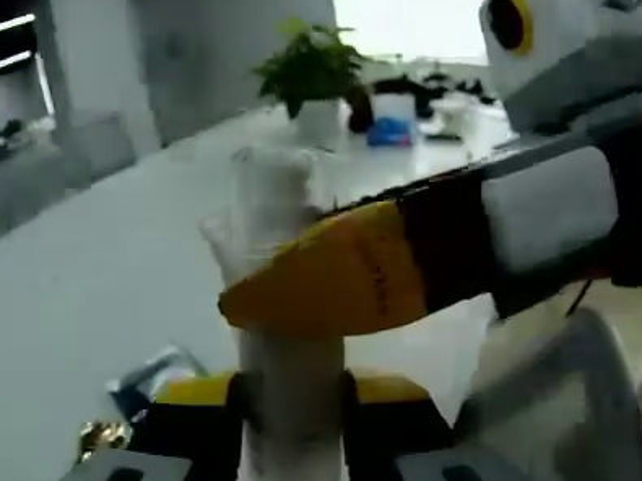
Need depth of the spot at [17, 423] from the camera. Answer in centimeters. 26.0
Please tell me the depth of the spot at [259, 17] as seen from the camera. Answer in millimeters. 2194
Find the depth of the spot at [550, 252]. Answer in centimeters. 6.4
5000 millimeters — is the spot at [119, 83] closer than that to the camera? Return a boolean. true
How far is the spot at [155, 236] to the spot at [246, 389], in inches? 24.0
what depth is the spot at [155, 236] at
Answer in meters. 0.627
